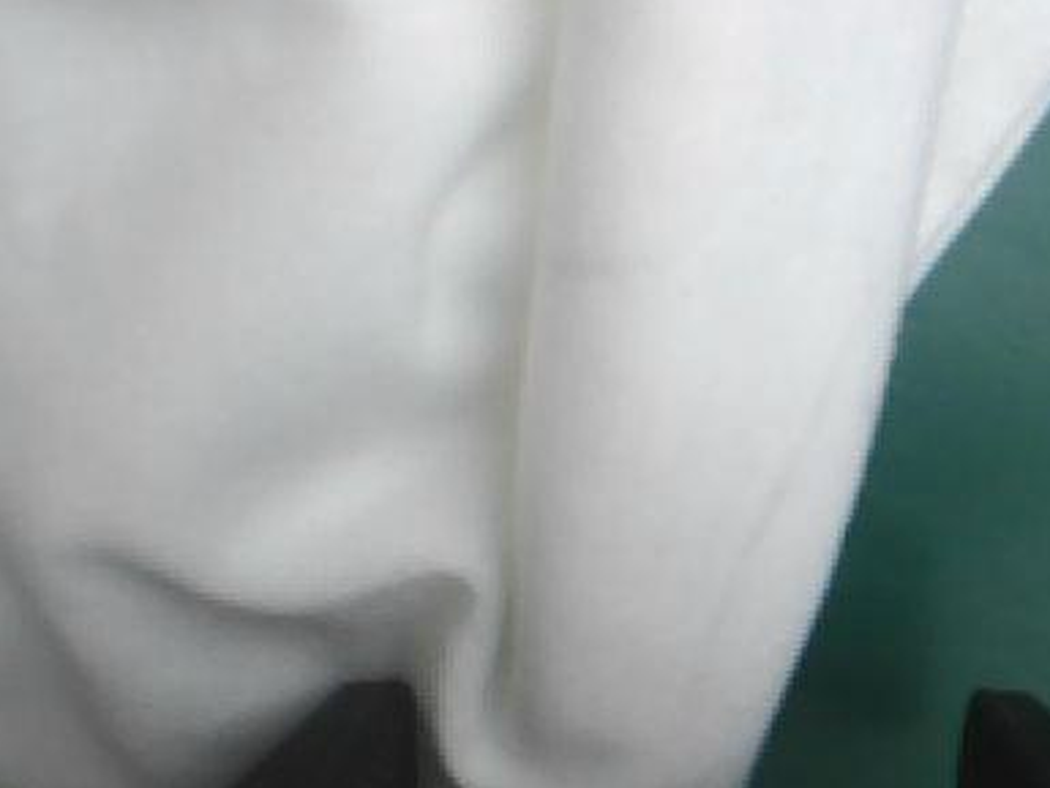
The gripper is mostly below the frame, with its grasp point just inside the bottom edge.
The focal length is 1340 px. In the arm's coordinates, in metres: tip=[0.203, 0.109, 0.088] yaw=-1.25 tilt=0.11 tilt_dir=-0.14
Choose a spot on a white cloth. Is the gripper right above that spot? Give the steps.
White cloth: pixel (369, 254)
Where the gripper would land: (688, 784)
Offset right in the picture: about -0.026 m
Offset up in the picture: about 0.048 m
Picture right, in the arm's axes = (cos(yaw), sin(yaw)) = (cos(-1.25), sin(-1.25)) = (0.315, -0.949)
Picture up, in the arm's axes = (-sin(yaw), cos(yaw)) = (0.949, 0.315)
Move = offset right * picture right + offset up * picture up = -0.026 * (0.315, -0.949) + 0.048 * (0.949, 0.315) = (0.037, 0.040) m
Target = tip + move = (0.203, 0.109) + (0.037, 0.040) = (0.240, 0.149) m
Length of the move = sqrt(0.037^2 + 0.040^2) = 0.054 m
Lined up (within 0.02 m)? 0.054 >= 0.02, so no
